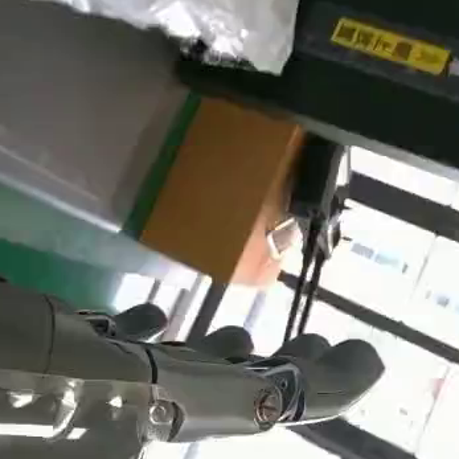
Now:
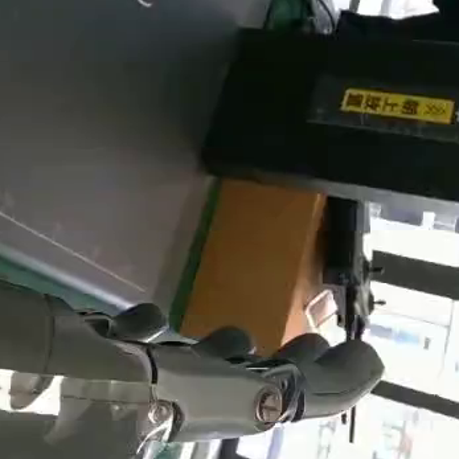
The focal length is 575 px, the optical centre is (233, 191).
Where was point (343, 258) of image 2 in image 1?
[312, 193]
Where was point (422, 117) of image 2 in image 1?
[413, 63]
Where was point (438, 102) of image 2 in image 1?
[433, 50]
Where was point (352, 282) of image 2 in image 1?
[318, 217]
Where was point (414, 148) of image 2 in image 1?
[399, 96]
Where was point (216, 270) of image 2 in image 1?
[184, 185]
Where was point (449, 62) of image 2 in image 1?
[455, 8]
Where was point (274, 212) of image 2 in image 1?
[251, 136]
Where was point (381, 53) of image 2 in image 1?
out of view
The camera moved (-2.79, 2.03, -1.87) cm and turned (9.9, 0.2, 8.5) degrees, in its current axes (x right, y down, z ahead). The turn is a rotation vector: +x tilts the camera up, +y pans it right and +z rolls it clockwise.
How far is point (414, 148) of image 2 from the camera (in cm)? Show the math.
Same point in image 1: (399, 96)
Lens distortion: small
With the camera's turn undone = (399, 96) rotated by (-9.9, -0.2, -8.5) degrees = (386, 173)
Parallax in x = 386 - 414 = -28 px
Pixels from centre = 386 - 233 = 153 px
Depth = (focal length * move right - pixels from centre * move ahead) / parallax = (575 * (-2.79) - 153 * (-1.87)) / (-28) = (-1604.25 - (-286.11)) / (-28) = -1318.14 / (-28) = 47.1 cm
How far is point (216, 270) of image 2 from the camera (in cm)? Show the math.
Same point in image 1: (184, 185)
Lens distortion: small
With the camera's turn undone = (184, 185) rotated by (-9.9, -0.2, -8.5) degrees = (188, 292)
Parallax in x = 188 - 216 = -28 px
Pixels from centre = 188 - 233 = -45 px
Depth = (focal length * move right - pixels from centre * move ahead) / parallax = (575 * (-2.79) - (-45) * (-1.87)) / (-28) = (-1604.25 - 84.15) / (-28) = -1688.4 / (-28) = 60.3 cm
